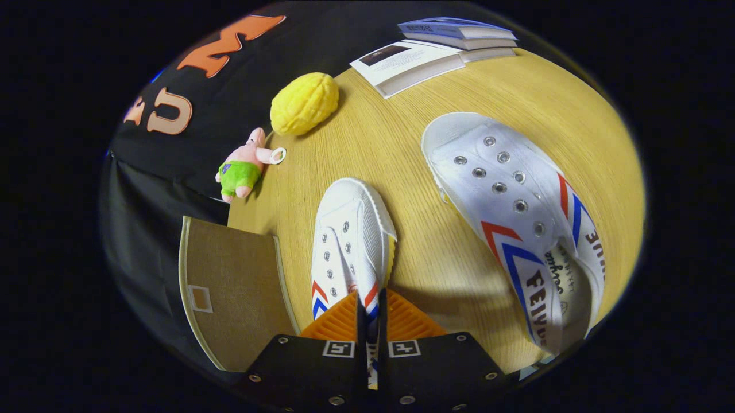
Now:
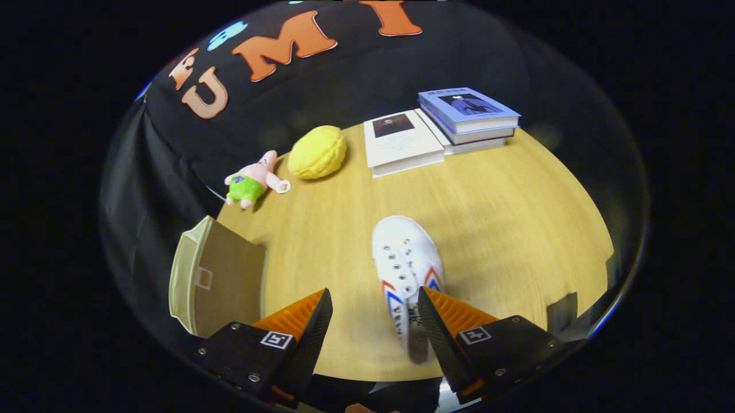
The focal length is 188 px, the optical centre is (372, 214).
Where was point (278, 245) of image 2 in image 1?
[288, 223]
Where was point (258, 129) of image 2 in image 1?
[235, 116]
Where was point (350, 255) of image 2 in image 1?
[395, 203]
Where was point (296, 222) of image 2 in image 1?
[303, 187]
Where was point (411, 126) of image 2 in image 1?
[406, 48]
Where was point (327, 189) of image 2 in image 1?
[329, 132]
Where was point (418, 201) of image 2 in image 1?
[463, 105]
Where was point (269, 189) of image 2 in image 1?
[264, 166]
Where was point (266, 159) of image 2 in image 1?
[253, 138]
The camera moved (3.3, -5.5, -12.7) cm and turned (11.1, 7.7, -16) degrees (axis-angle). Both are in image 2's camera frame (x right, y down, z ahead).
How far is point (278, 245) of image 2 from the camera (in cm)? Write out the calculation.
In image 1: (288, 223)
Lens distortion: too large to triangulate
Depth ~ 39.5 cm
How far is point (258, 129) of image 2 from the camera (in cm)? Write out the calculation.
In image 1: (235, 116)
Lens distortion: too large to triangulate
Depth ~ 63.6 cm
